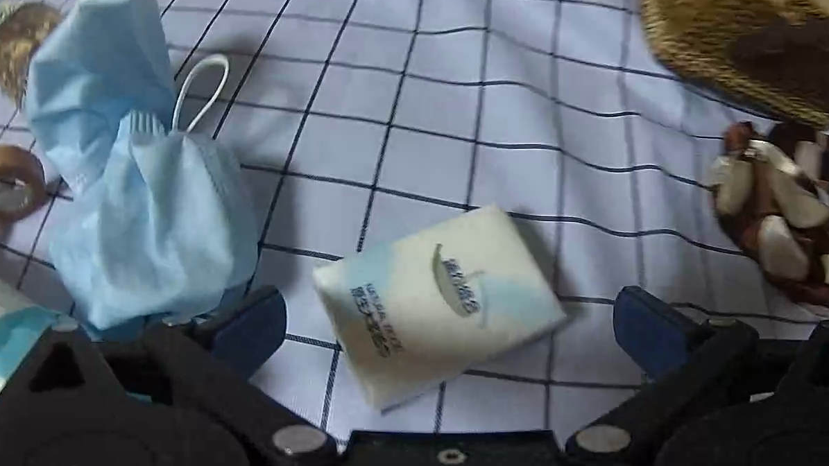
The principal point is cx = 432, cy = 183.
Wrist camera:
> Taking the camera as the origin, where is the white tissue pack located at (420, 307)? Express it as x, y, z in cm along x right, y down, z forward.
(-1.1, 4.5, 15.9)
